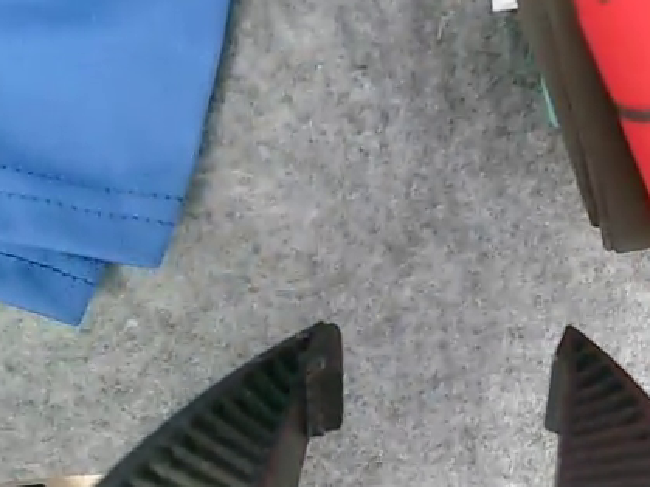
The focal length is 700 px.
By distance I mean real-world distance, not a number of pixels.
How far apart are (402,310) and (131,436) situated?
0.262 ft

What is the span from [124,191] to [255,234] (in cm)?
3.2

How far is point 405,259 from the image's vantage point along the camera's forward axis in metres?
0.180

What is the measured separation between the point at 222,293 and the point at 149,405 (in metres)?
0.037

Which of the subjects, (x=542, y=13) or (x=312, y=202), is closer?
(x=542, y=13)

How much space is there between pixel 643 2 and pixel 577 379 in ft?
0.197

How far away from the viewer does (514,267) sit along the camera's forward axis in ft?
0.595

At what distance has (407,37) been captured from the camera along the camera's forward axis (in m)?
0.163

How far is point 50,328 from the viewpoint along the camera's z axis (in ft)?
0.603

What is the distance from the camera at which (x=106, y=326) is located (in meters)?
0.184

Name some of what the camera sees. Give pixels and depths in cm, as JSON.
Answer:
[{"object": "blue shirt", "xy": [51, 20], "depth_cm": 16.0}]

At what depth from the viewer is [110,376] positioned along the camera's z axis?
188mm

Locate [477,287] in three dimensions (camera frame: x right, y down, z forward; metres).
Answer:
(0.040, 0.012, 0.183)

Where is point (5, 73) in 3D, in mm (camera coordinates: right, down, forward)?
(-72, -39, 163)

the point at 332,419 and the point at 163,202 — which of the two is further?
the point at 163,202

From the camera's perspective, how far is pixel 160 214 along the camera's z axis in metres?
0.171

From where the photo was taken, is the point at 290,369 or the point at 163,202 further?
the point at 163,202

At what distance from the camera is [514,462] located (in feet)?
0.654
